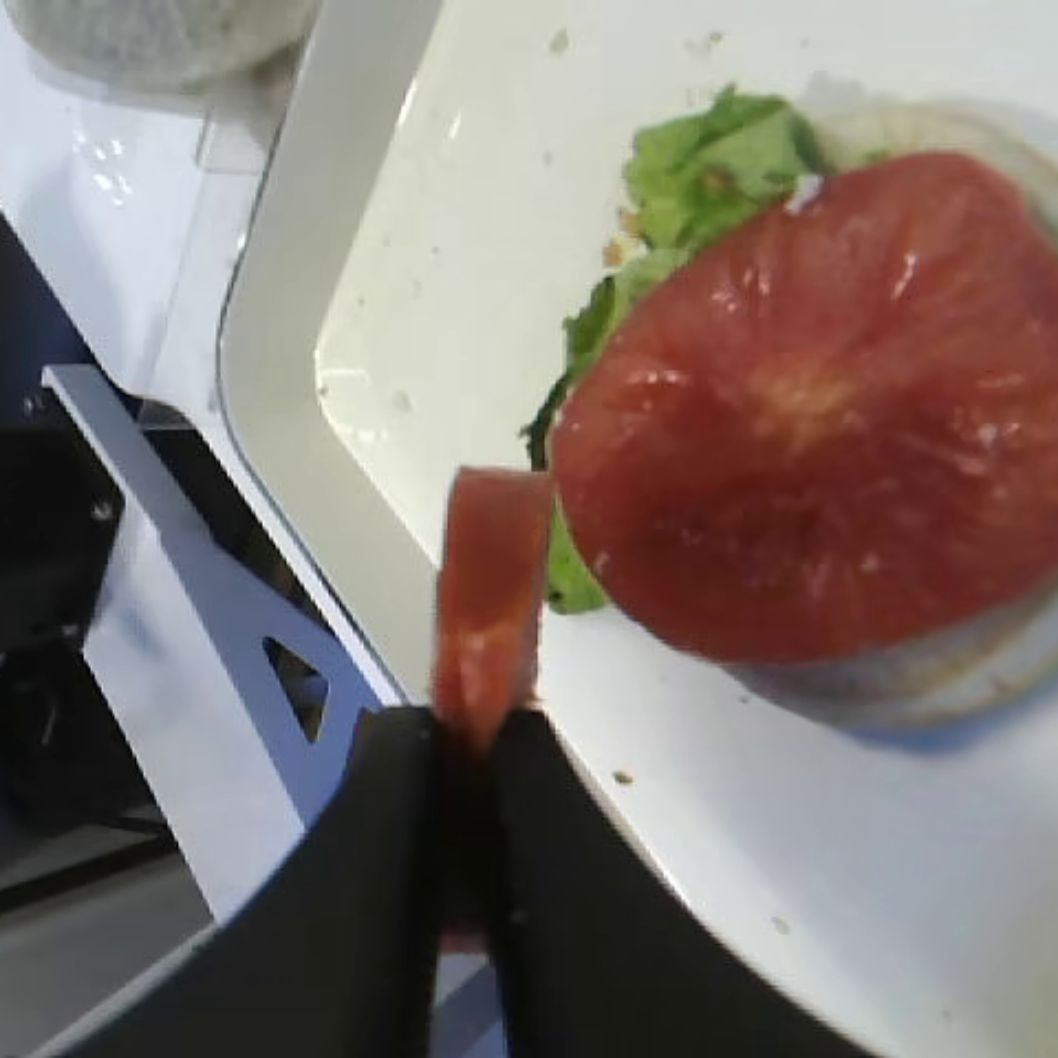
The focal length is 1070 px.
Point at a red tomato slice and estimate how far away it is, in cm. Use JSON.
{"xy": [860, 430], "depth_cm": 14.8}
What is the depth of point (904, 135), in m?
0.15
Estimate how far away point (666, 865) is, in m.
0.22
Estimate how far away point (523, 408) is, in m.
0.23
